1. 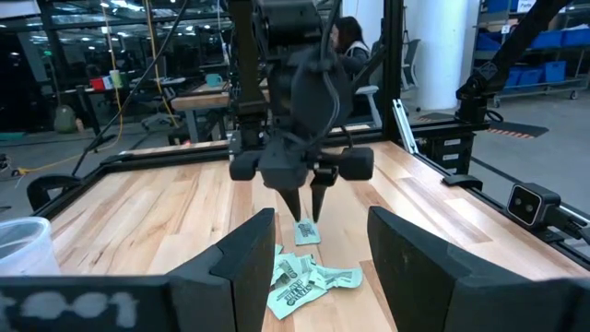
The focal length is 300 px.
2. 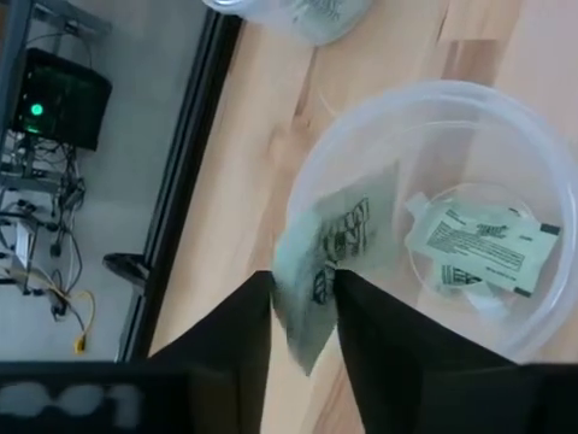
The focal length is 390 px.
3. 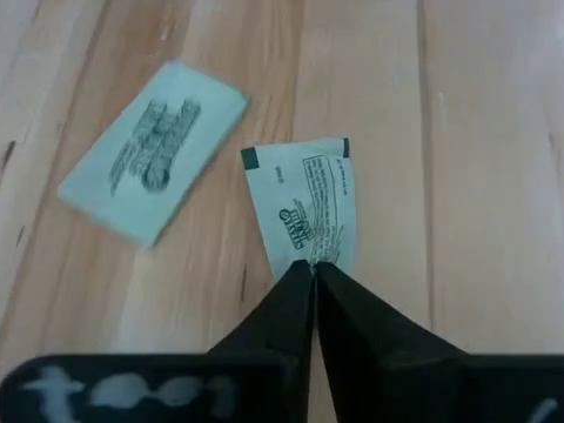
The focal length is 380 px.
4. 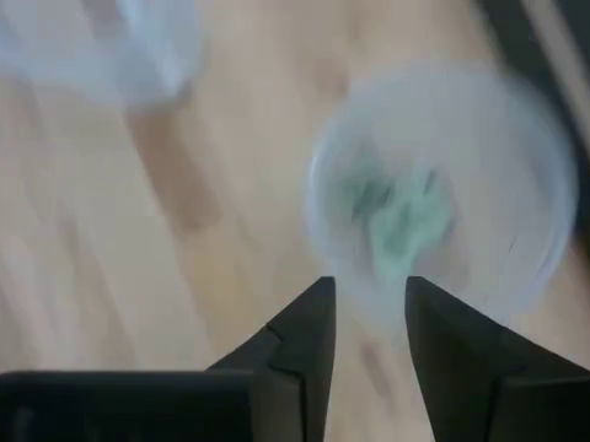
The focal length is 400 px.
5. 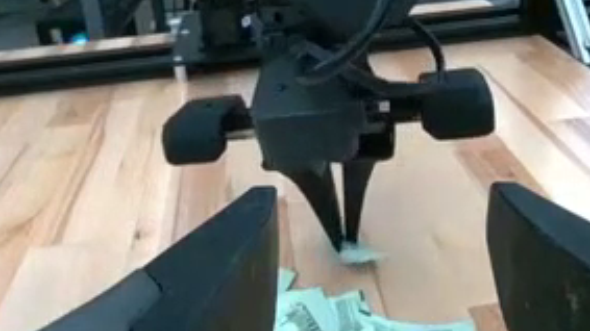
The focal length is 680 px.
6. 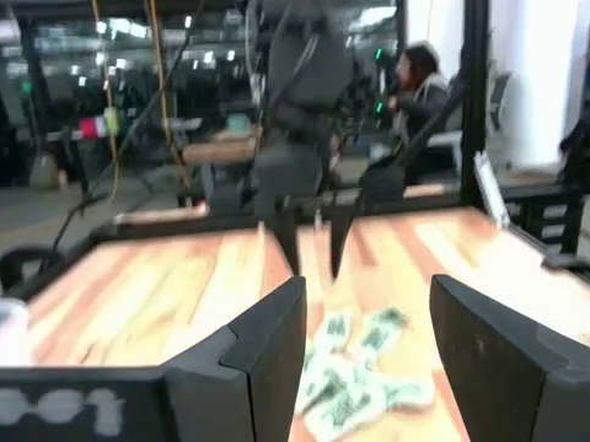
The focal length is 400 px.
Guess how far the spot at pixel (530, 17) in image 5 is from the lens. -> Roughly 80 centimetres.
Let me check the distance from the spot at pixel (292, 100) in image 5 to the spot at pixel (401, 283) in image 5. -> Around 13 centimetres, point to point.
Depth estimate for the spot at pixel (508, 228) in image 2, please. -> I'd estimate 19 centimetres.
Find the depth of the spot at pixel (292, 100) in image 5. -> Roughly 33 centimetres.
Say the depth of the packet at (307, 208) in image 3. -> Roughly 11 centimetres.
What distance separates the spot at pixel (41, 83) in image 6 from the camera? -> Close to 435 centimetres.
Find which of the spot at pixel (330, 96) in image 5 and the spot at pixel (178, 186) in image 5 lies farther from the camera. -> the spot at pixel (178, 186) in image 5
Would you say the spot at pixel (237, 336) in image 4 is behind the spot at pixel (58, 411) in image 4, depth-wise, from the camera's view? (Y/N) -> Y.
